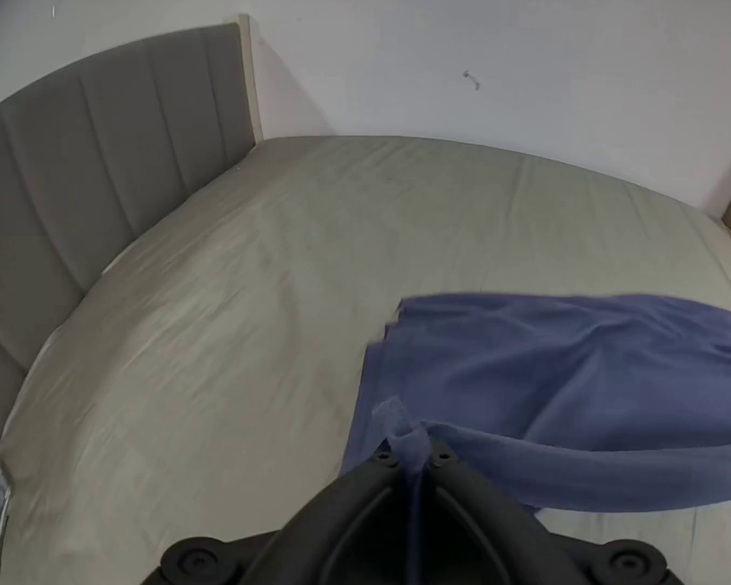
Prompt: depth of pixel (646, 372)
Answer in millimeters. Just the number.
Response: 189

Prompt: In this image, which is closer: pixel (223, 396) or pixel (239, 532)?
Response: pixel (239, 532)

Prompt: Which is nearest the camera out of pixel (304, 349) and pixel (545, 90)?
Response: pixel (304, 349)

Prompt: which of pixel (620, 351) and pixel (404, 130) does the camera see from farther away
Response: pixel (404, 130)

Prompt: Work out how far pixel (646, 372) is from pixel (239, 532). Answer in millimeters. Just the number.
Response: 357

